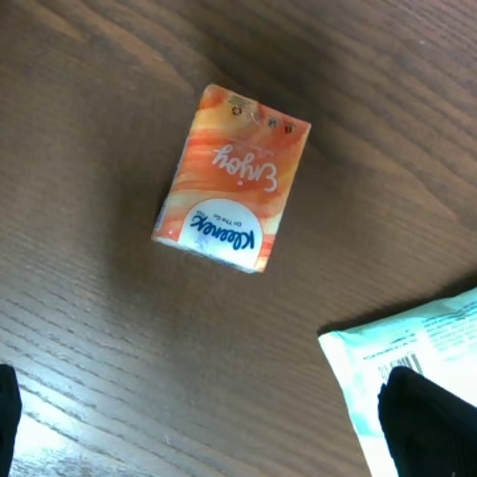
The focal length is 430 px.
the orange tissue pack at pixel (236, 171) grip opening = 2.0 inches.
the orange tissue pack at pixel (236, 171) major axis length = 2.9 inches.
